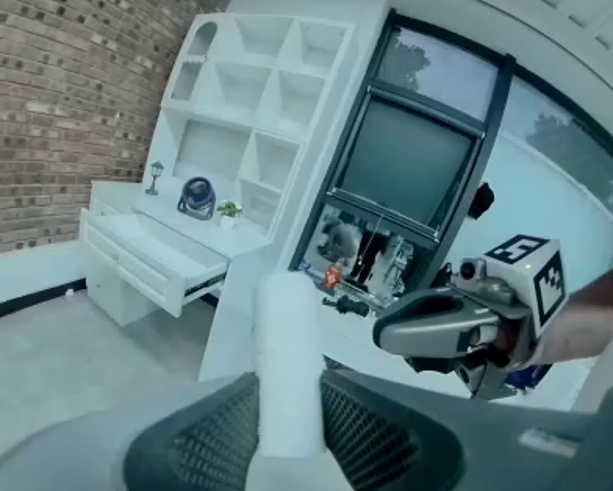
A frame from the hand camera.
[request] The spot at [191, 102] — depth?
[reply] ~44.5 in
[request] Give me the depth of the spot at [448, 68].
[reply] ~54.3 in
[request] Find the distance between the spot at [229, 358] and the camera.
[reply] ~40.8 in
[request] Distance of the spot at [313, 85] from the lens?
[reply] ~42.5 in
